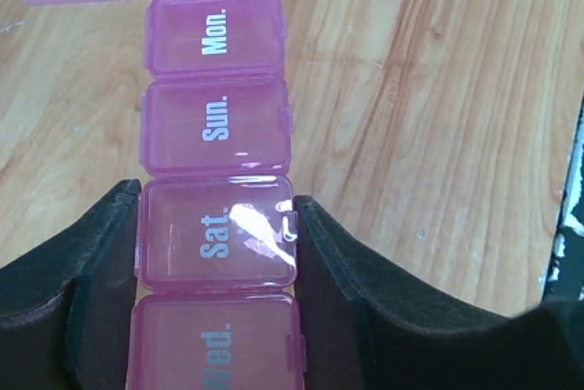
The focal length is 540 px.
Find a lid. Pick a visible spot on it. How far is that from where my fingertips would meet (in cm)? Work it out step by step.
Where the fingertips would meet: pixel (220, 201), depth ≈ 14.9 cm
Lid: pixel (216, 357), depth ≈ 11.9 cm
Forward = object depth − fingertip depth = 11.9 − 14.9 = -3.0 cm
Right of the fingertips ≈ -0.1 cm
Down from the fingertips ≈ 3.1 cm
Total distance = √(forward² + right² + down²) = √((-3.0)² + (-0.1)² + 3.1²) = 4.3 cm
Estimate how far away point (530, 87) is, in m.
0.19
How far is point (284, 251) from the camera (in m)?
0.13
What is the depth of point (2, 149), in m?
0.22
